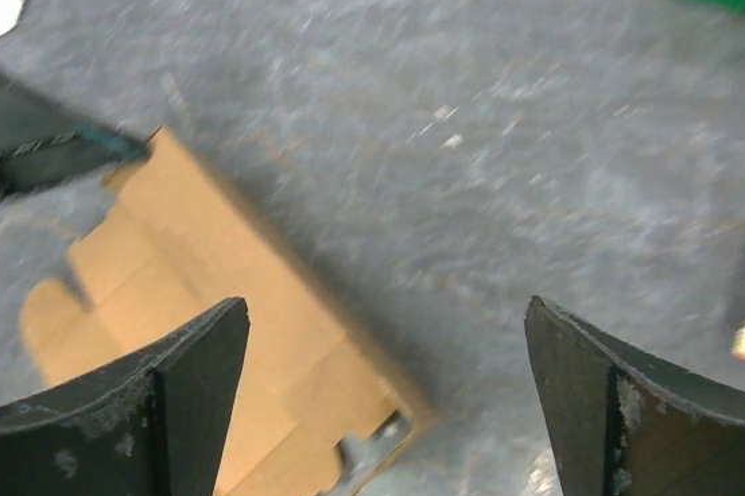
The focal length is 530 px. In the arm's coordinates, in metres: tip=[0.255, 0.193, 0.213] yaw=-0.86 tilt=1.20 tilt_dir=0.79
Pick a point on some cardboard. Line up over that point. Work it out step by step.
Cardboard: at (181, 244)
Going straight down, the gripper lands at: (447, 367)
Offset right in the picture ≈ -0.139 m
Offset up in the picture ≈ 0.064 m
Picture right, in the arm's axes = (cos(yaw), sin(yaw)) = (cos(-0.86), sin(-0.86)) = (0.652, -0.758)
Picture up, in the arm's axes = (-sin(yaw), cos(yaw)) = (0.758, 0.652)
Move = offset right × picture right + offset up × picture up = -0.139 × (0.652, -0.758) + 0.064 × (0.758, 0.652) = (-0.042, 0.147) m
Target = tip + move = (0.255, 0.193) + (-0.042, 0.147) = (0.213, 0.340) m
Distance to move = √((-0.042)² + 0.147²) = 0.153 m
Lined up before moving (within 0.02 m)? 0.153 ≥ 0.02, so no
